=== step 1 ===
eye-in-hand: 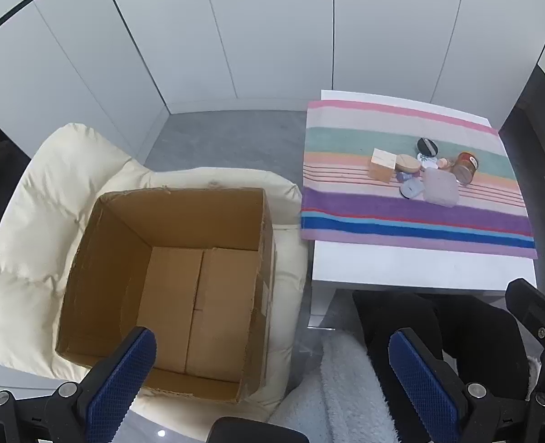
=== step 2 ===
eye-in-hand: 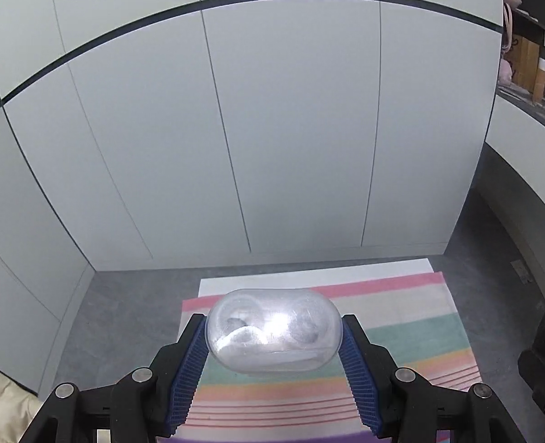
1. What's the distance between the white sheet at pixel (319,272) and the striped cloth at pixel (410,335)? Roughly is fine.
around 24 cm
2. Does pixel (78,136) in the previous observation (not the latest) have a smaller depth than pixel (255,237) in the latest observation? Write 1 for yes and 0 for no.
1
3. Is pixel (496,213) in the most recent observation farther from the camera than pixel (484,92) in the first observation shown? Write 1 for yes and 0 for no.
1
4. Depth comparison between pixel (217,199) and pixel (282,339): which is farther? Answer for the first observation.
pixel (282,339)
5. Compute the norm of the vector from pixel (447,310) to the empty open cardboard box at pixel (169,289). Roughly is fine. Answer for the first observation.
around 59 cm
